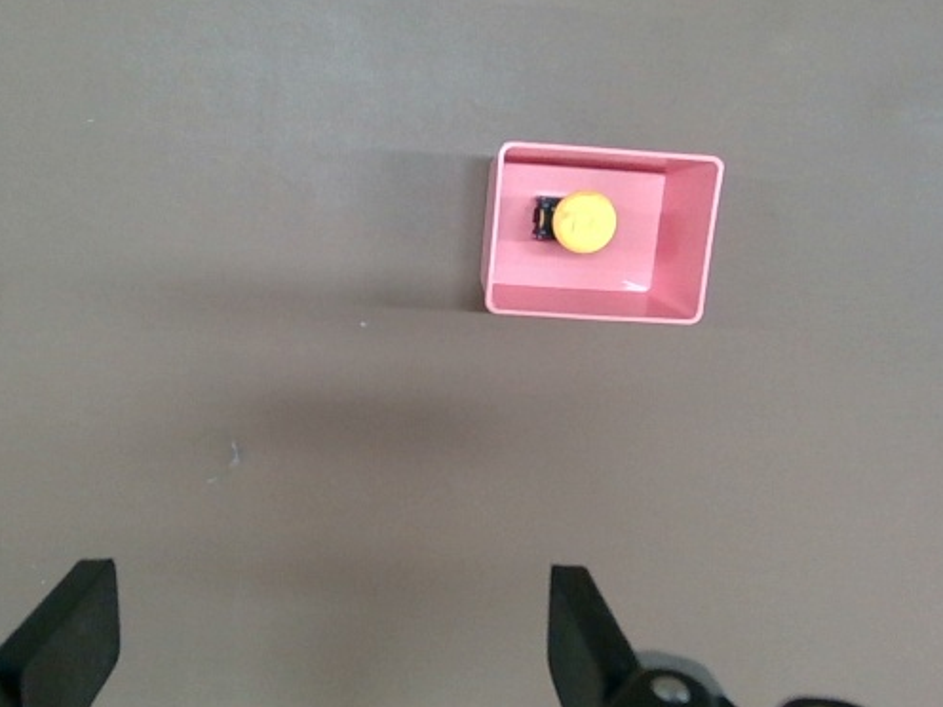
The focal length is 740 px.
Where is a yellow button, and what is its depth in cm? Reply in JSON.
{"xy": [584, 217], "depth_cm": 45.3}
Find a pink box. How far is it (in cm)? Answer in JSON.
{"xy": [647, 276], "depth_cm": 54.5}
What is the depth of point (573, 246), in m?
0.460
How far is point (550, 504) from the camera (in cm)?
57.9
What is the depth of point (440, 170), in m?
0.525
